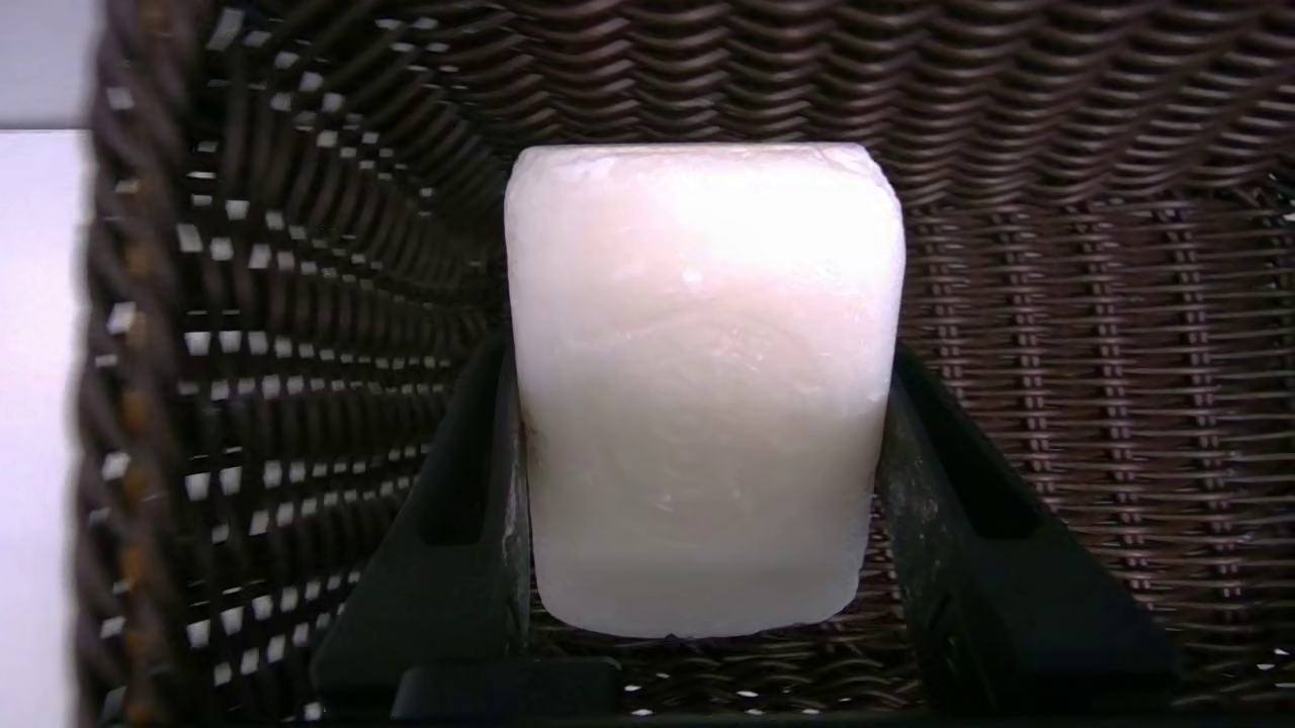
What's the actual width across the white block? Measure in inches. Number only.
2.4
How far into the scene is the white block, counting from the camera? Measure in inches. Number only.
4.1
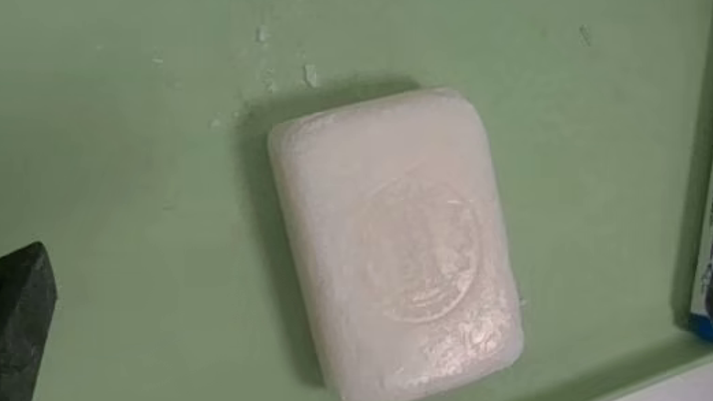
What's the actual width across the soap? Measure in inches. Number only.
2.4
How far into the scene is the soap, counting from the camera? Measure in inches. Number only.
9.7
